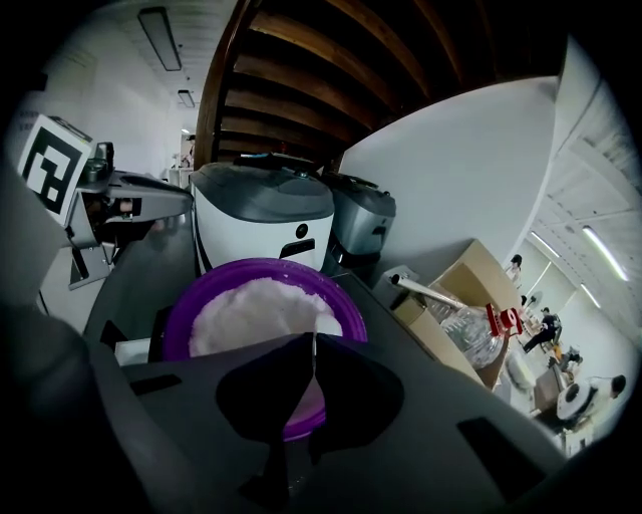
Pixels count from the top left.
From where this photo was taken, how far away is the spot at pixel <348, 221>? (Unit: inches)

35 inches

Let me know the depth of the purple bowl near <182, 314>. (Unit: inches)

4 inches

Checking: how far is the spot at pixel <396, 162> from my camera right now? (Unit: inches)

41 inches

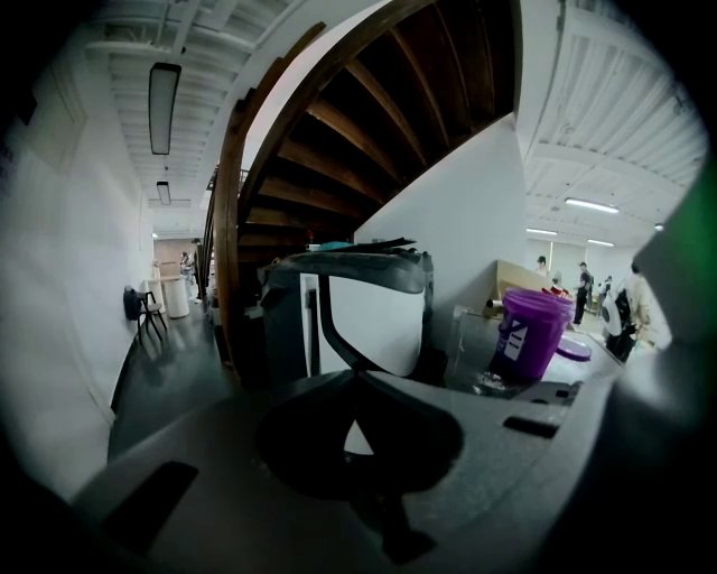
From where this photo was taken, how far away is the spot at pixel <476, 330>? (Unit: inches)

19 inches

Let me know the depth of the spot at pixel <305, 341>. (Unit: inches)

22 inches

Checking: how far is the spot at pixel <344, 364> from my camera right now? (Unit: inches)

20 inches

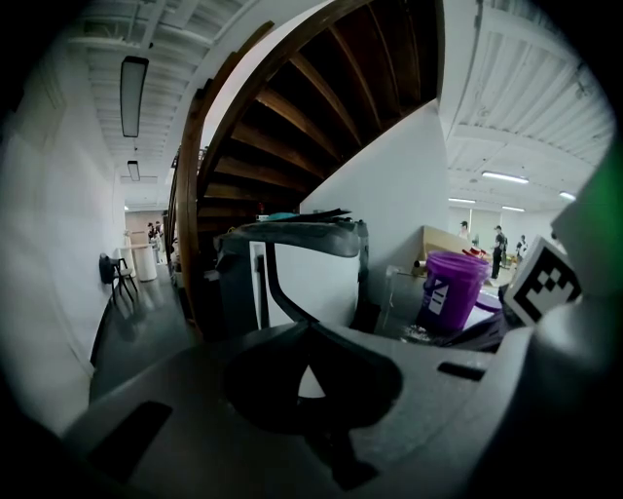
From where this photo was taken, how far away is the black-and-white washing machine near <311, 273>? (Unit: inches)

19 inches

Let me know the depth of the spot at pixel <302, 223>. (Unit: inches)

21 inches

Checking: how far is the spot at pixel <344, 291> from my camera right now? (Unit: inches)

20 inches

